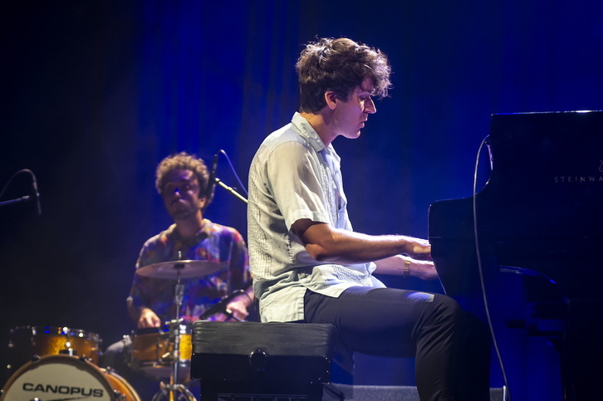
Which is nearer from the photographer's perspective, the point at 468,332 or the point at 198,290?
the point at 468,332

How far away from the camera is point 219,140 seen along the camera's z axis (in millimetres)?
10758

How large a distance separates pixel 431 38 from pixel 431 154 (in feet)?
3.01

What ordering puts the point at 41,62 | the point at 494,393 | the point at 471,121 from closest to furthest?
the point at 494,393
the point at 471,121
the point at 41,62

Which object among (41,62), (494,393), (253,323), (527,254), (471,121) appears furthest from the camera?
(41,62)

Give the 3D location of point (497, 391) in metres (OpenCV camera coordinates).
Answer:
(1.11, 1.08, 7.48)

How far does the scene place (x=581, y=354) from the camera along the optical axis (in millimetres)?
3793

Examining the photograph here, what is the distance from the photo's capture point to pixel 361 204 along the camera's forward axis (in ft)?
31.9

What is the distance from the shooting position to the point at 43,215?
11.6 meters

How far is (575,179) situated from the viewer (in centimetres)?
392

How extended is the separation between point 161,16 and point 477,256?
7.40 meters

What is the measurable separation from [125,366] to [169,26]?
2.84 meters

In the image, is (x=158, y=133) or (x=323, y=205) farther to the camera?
(x=158, y=133)

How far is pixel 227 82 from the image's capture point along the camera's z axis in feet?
35.1

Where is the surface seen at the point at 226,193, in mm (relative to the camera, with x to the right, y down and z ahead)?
(-623, -55, 10977)

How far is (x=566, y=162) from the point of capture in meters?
3.95

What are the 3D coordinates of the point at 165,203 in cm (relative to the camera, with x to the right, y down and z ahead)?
(-109, 3, 1062)

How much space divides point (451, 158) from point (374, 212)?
699 millimetres

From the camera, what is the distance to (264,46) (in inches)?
413

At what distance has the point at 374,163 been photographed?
9.80 m

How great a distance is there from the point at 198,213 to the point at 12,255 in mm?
2069

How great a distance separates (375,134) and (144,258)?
210 centimetres

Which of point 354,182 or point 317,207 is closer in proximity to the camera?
point 317,207
